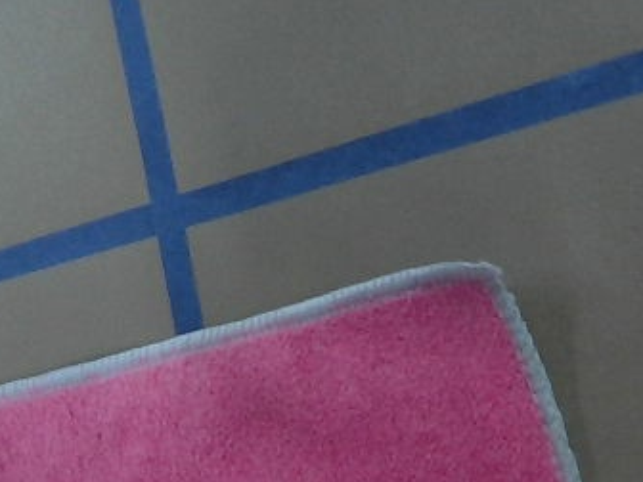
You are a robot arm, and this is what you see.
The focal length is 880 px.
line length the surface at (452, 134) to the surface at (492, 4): 3.5 centimeters.
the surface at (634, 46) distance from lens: 21.3 centimeters.
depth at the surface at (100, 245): 28.2 centimeters.
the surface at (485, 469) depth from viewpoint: 22.1 centimeters.
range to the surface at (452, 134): 23.3 centimeters.
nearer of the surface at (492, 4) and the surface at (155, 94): The surface at (492, 4).
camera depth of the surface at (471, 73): 23.1 centimeters.
